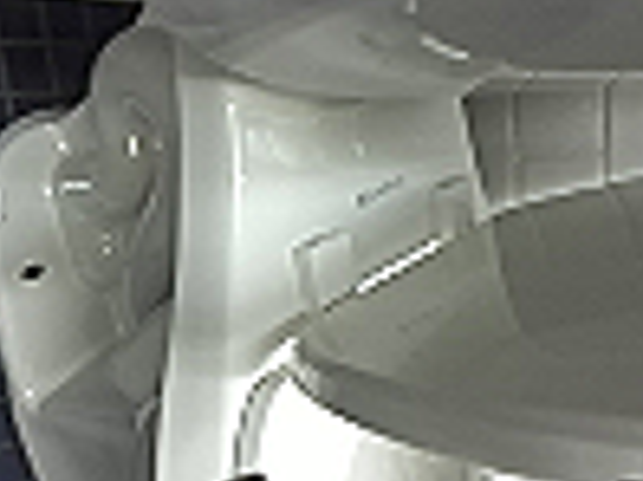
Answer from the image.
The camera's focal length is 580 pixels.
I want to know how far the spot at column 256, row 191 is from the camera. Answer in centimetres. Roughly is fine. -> About 30 cm.
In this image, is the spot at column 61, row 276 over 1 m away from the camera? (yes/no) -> No.
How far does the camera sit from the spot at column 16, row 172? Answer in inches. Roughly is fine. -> About 24 in.
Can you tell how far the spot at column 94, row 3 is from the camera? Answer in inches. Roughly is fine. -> About 27 in.
